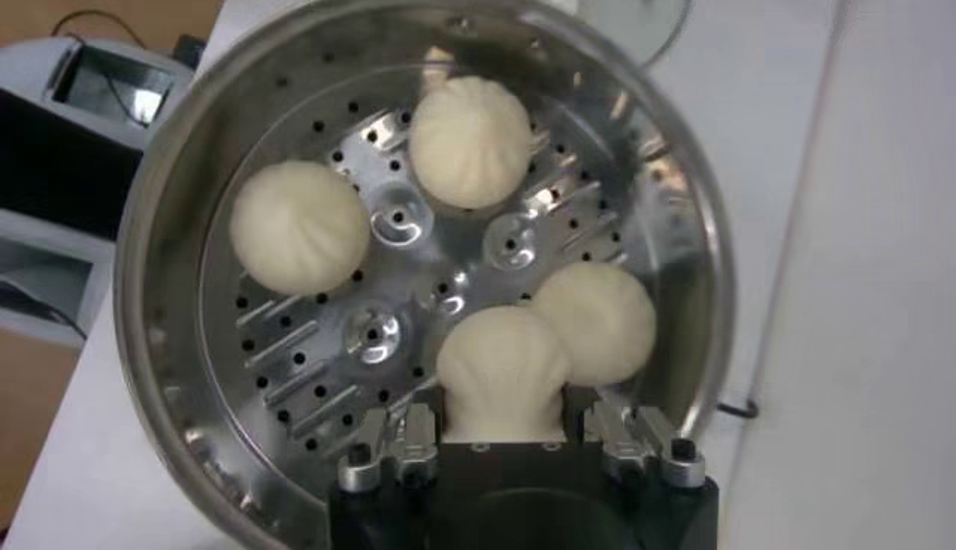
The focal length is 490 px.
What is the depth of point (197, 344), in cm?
27.2
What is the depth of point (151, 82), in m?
0.937
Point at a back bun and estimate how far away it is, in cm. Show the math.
Position in the image: (601, 320)
Edges: (570, 264), (629, 378)
Span in the image = √((629 - 570)² + (378 - 264)²) = 128 px
Real span ≈ 7.2 cm
Depth = focal length × real span / span in the image = 490 × 7.2 / 128 = 27.6 cm
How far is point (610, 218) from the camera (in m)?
0.309
